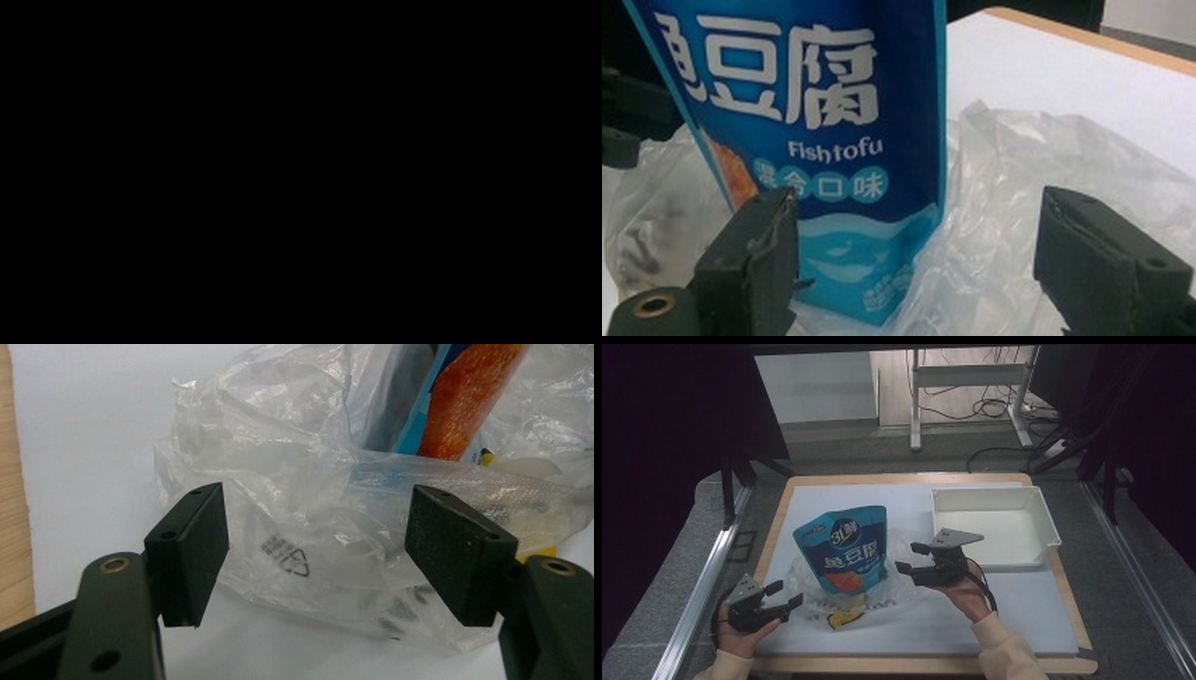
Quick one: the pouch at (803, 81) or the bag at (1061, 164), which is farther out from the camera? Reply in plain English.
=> The bag, it's more distant.
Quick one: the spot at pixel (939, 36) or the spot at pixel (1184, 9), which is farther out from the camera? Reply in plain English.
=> The more distant is the spot at pixel (1184, 9).
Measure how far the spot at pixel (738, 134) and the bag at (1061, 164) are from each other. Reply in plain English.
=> Looks like 22.8 cm.
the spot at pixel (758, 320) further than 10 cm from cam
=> no
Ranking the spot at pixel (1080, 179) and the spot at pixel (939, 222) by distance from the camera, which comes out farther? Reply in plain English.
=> It would be the spot at pixel (1080, 179).
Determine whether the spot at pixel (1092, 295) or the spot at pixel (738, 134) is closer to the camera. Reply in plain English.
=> That would be the spot at pixel (1092, 295).
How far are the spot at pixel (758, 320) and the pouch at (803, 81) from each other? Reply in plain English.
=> ~10.1 cm
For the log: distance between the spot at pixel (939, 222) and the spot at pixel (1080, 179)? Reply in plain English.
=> It comes to 16.0 cm.
